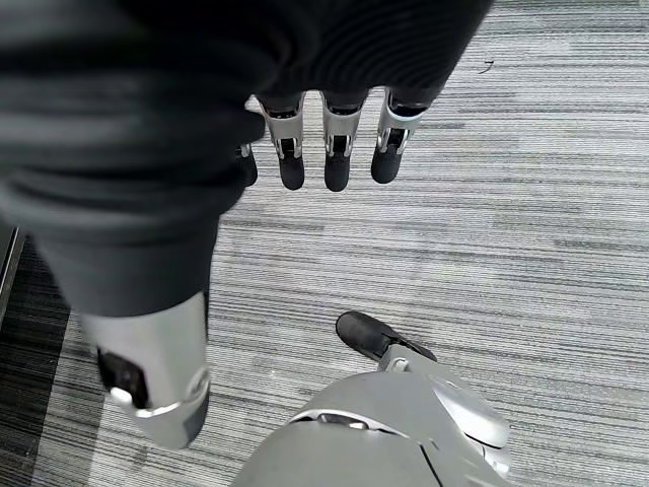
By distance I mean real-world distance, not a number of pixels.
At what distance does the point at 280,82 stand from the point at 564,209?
25.12 inches

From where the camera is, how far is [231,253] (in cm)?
64.9

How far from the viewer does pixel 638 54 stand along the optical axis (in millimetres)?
556

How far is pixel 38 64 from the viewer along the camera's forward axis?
36 mm

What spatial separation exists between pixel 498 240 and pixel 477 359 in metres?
0.20

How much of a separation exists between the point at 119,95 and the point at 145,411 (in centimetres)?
7.4

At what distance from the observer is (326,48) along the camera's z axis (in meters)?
0.07

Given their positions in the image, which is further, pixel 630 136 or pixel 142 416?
pixel 630 136

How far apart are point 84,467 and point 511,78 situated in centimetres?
110.5

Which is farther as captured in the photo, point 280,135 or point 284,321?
point 284,321

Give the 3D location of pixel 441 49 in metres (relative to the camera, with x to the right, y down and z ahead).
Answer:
(0.032, -0.051, 0.078)

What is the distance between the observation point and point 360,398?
14.8 centimetres

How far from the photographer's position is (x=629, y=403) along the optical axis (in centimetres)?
47.4

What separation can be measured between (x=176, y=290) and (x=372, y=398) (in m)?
0.12

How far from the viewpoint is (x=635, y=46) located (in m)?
0.56

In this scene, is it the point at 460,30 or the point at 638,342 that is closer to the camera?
the point at 460,30

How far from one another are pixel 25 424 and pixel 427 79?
942 mm

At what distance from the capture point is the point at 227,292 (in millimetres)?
635

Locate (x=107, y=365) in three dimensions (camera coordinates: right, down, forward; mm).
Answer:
(-45, 24, 72)

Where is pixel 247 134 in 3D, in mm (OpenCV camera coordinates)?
(-12, -25, 64)

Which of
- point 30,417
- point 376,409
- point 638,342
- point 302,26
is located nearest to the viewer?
point 302,26

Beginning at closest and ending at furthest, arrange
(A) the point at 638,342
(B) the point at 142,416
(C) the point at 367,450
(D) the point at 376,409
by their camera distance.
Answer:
(B) the point at 142,416 < (C) the point at 367,450 < (D) the point at 376,409 < (A) the point at 638,342

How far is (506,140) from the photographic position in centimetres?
57.9
